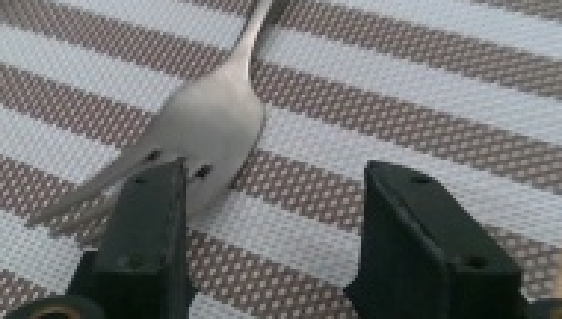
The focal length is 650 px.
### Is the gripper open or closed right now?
The gripper is open, with a clear gap between its two fingers.

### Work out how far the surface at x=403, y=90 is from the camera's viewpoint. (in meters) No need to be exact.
0.14

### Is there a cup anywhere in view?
No, there is no cup in view.

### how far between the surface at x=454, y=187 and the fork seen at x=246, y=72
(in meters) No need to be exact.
0.05

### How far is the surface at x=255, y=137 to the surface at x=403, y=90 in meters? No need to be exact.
0.03

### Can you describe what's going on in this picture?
A metal fork lies on a woven surface with brown and whitish stripes. Two dark gripper fingers reach in from the bottom of the view, and the left one covers part of the fork's tines.

